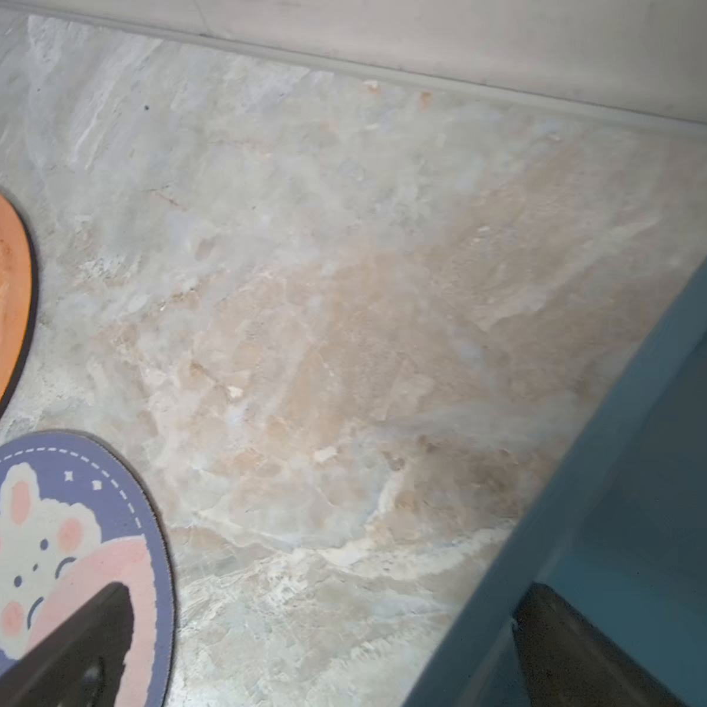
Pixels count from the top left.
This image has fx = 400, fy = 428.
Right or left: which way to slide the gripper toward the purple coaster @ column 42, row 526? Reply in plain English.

My answer: left.

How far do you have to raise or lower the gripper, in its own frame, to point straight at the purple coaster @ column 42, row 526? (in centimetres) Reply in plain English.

You'd move 7.8 cm down.

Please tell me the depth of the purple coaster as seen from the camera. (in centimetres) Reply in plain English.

Somewhere near 21.4 cm.

